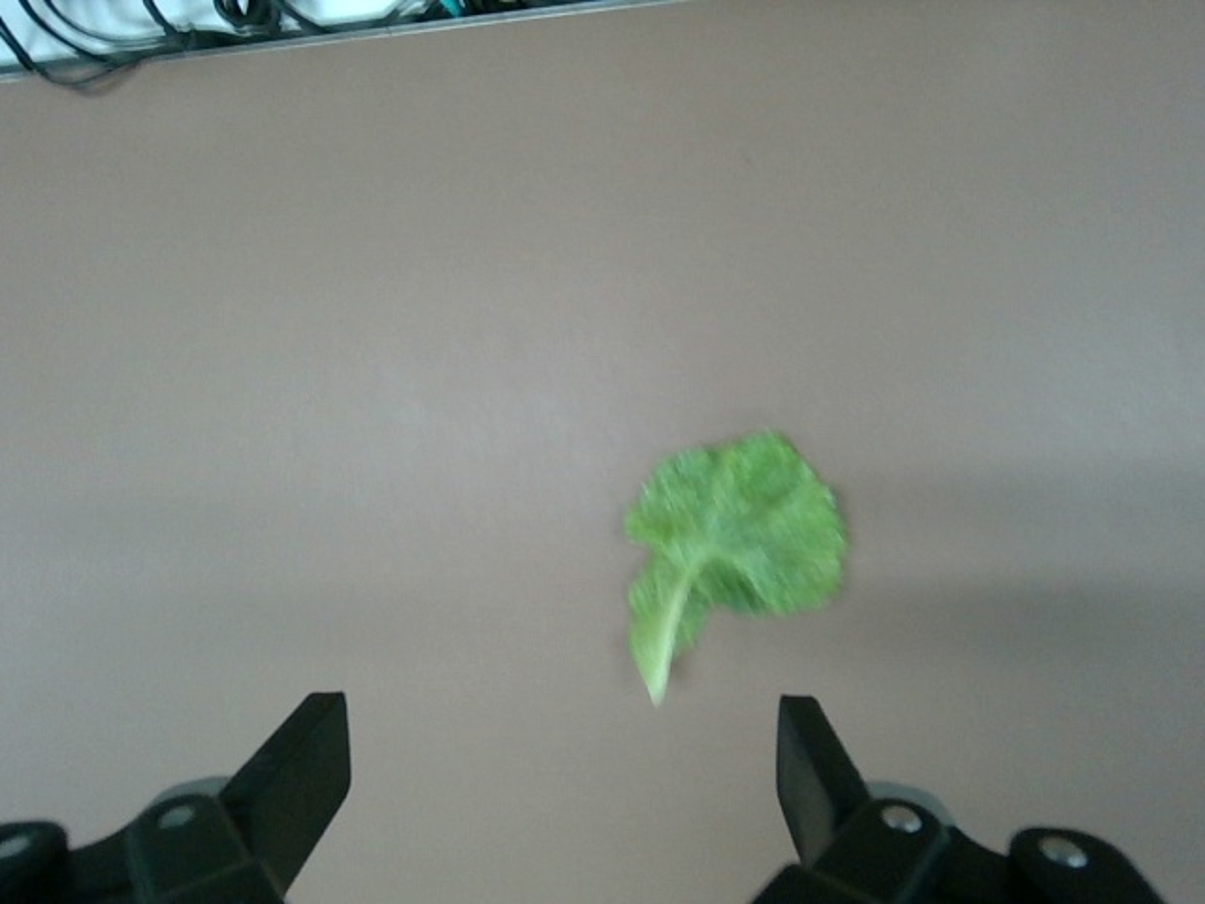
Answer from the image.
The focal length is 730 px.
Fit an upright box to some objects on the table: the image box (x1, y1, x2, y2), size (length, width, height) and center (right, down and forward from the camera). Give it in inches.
green lettuce leaf: [625, 431, 847, 704], [6.0, 4.7, 0.8], [2.7, 2.4, 17.7] in

